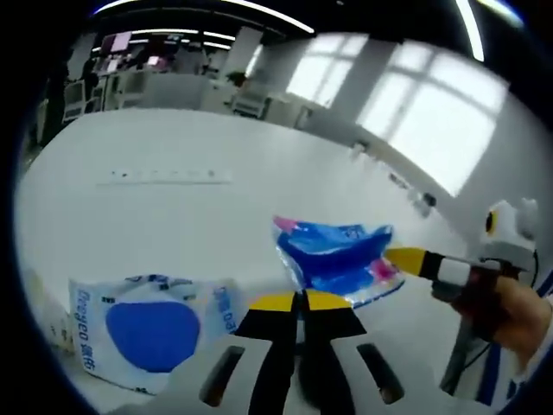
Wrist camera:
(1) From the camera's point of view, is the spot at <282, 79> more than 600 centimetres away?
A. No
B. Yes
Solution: A
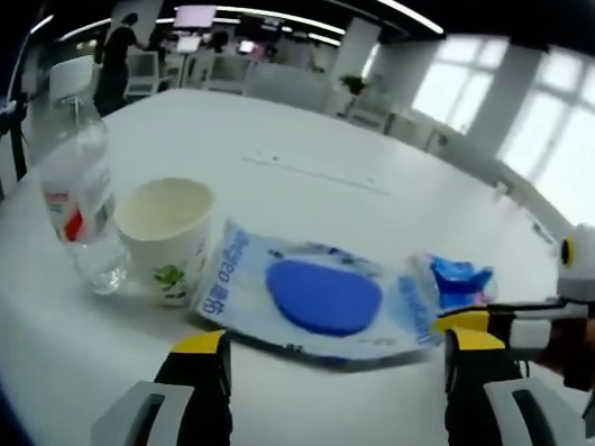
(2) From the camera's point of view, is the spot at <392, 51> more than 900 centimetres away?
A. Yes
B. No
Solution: B
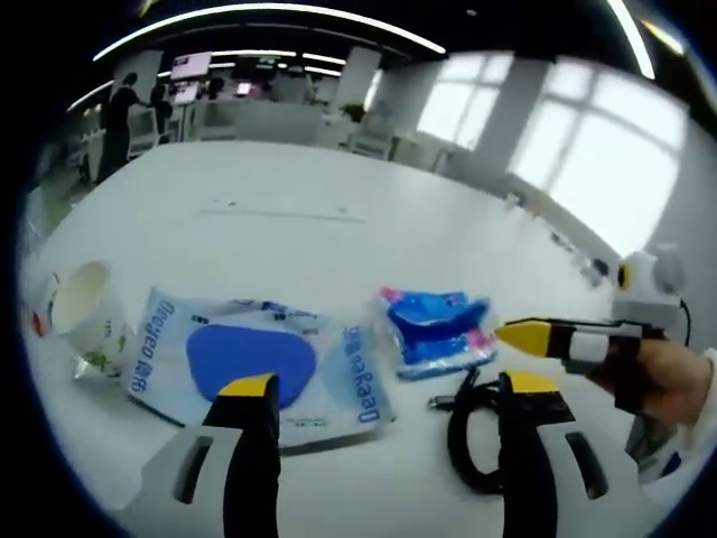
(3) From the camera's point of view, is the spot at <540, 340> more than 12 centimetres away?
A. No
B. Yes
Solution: B
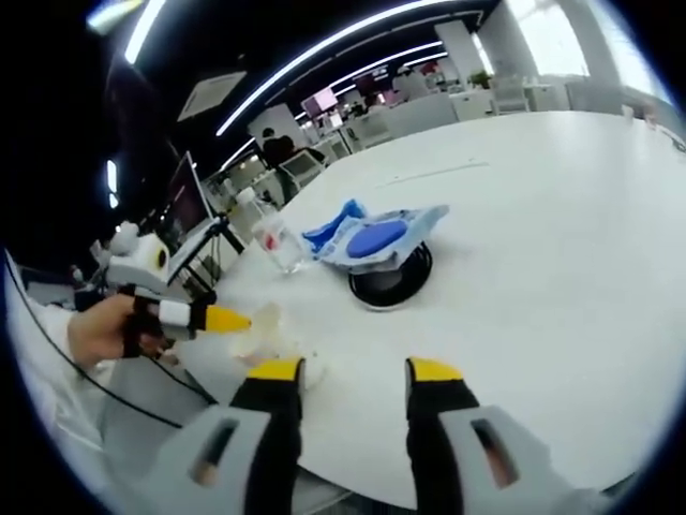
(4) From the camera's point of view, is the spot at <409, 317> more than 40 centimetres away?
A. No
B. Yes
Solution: A
